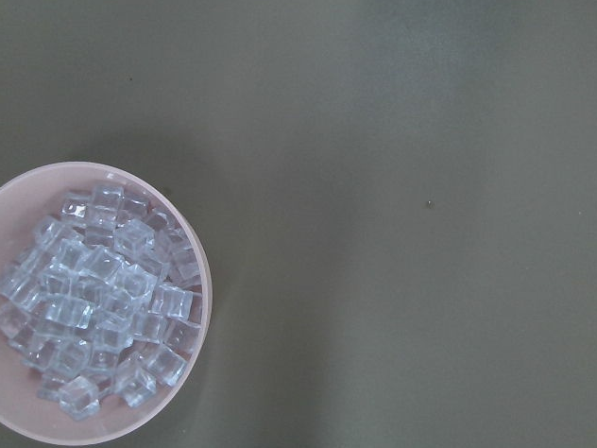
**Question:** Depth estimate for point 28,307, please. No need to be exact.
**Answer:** approx. 35cm

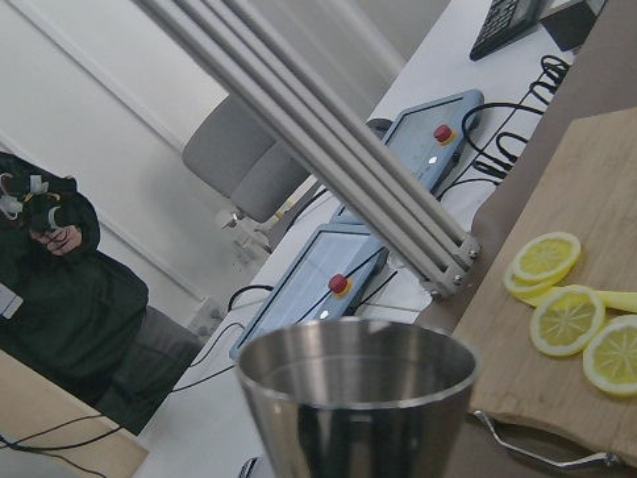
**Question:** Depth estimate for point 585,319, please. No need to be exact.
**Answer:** approx. 44cm

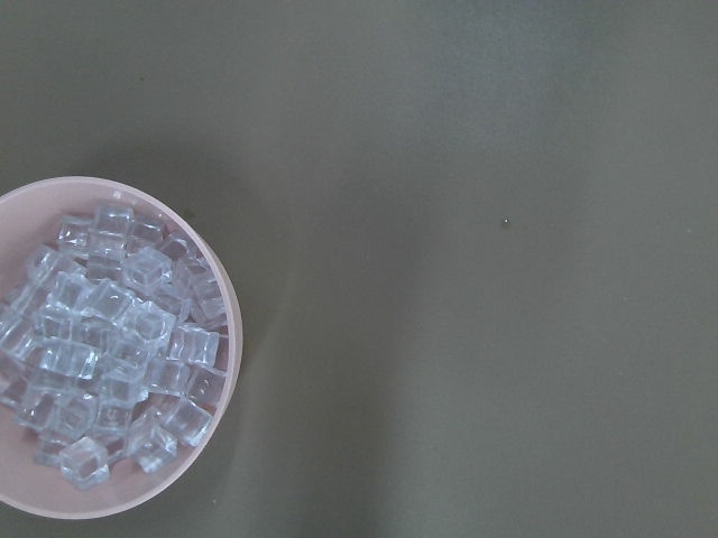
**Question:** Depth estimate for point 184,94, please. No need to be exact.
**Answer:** approx. 40cm

